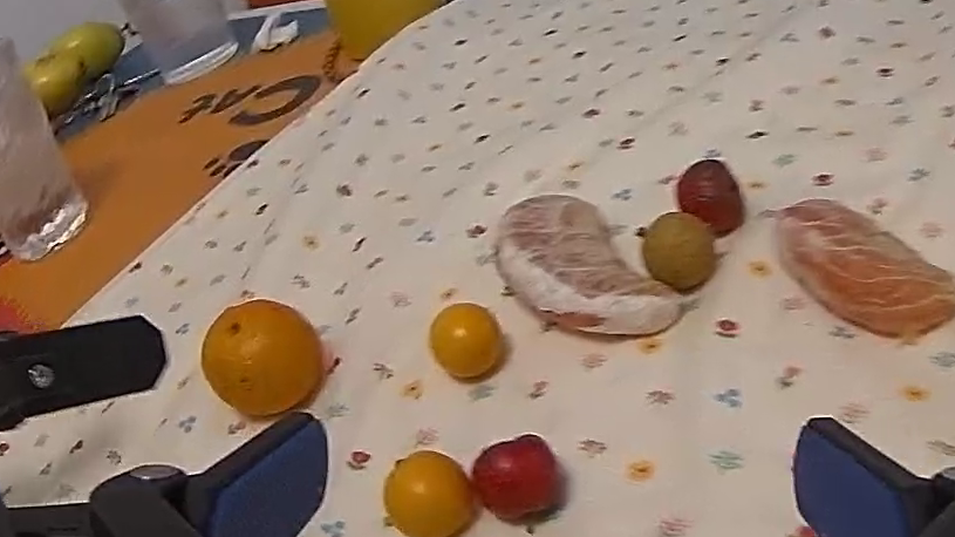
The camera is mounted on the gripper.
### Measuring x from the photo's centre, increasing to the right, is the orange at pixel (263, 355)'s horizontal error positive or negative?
negative

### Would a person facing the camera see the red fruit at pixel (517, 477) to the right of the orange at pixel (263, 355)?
no

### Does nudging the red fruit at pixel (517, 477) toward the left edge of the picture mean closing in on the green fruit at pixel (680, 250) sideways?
no

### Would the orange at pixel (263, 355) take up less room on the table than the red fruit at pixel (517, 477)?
no

